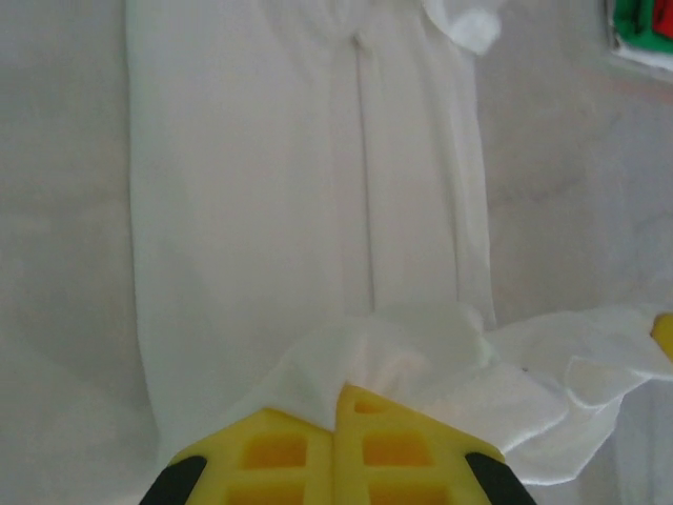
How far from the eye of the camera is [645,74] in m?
0.450

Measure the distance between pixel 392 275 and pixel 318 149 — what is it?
89 millimetres

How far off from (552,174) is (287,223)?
10.21 inches

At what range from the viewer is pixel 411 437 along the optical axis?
7.0 centimetres

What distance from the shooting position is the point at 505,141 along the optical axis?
31.9 centimetres

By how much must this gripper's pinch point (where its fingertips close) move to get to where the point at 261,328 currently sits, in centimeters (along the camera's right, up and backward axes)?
(-3.6, -0.3, -11.9)

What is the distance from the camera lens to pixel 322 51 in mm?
231

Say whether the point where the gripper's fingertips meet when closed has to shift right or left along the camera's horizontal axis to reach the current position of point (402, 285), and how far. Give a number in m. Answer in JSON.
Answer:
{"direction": "right", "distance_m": 0.045}

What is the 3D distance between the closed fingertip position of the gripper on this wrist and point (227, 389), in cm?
12.6

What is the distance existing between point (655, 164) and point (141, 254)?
0.547 m

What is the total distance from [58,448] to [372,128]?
22.3 cm

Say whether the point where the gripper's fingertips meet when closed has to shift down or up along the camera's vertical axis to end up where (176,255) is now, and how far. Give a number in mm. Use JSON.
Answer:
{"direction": "up", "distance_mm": 35}

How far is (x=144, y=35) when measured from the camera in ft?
0.597

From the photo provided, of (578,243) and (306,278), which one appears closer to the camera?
(306,278)

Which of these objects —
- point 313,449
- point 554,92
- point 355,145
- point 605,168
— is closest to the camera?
point 313,449

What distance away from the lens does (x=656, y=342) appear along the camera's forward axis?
18.9 cm

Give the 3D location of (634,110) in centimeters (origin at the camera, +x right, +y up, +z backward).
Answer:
(32.6, 15.3, -43.7)

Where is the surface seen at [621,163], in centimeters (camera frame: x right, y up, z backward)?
(30.2, 9.4, -42.3)

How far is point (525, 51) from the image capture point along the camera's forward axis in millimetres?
333

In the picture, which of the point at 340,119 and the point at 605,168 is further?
the point at 605,168

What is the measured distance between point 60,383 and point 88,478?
4.3cm

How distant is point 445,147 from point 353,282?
118mm

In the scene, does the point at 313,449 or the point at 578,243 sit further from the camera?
the point at 578,243

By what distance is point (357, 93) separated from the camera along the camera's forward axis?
0.244 meters

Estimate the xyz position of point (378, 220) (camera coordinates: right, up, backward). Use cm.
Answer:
(2.9, 2.0, -25.2)

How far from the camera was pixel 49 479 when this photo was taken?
16.5 centimetres

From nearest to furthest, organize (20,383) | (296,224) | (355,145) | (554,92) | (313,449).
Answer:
(313,449)
(20,383)
(296,224)
(355,145)
(554,92)
